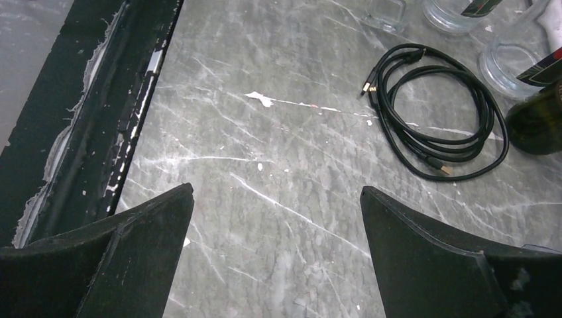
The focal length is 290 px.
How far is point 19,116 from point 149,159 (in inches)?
5.53

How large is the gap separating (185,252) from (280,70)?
0.232m

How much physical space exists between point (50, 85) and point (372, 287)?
1.319ft

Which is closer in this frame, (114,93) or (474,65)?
(114,93)

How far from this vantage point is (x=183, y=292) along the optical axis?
26.6 centimetres

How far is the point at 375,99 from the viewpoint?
1.153 ft

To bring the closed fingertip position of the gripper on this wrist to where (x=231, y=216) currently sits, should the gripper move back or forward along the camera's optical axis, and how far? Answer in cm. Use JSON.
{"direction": "forward", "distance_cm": 14.4}

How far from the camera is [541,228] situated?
1.081 ft

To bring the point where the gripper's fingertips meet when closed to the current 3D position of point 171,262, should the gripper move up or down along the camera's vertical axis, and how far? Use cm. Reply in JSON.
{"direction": "down", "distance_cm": 2.7}

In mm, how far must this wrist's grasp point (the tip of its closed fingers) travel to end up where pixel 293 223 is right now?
158

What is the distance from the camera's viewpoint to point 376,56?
0.380 metres

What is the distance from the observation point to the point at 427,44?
0.397 m

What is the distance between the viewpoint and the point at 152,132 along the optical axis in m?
0.311

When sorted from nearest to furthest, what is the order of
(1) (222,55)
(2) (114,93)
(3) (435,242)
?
(3) (435,242), (2) (114,93), (1) (222,55)

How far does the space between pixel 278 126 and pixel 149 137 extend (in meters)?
0.141

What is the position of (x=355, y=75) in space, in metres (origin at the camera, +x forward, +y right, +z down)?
(0.367, 0.089, -0.105)

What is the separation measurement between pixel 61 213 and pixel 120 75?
16.0cm

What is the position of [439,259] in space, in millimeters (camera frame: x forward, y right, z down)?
(72, 39, 26)

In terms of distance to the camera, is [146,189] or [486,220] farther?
[486,220]

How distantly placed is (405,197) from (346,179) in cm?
7.0

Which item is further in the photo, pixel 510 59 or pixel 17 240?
pixel 510 59

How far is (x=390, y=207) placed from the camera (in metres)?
0.110

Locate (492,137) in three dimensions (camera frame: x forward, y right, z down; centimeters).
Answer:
(36.1, 26.2, -2.6)

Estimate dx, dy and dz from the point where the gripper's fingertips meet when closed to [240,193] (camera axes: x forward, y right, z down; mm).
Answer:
(152, -42, 18)

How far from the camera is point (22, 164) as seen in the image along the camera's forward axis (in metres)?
0.281

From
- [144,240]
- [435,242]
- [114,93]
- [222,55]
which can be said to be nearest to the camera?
[435,242]

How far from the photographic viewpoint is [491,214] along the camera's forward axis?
12.91 inches
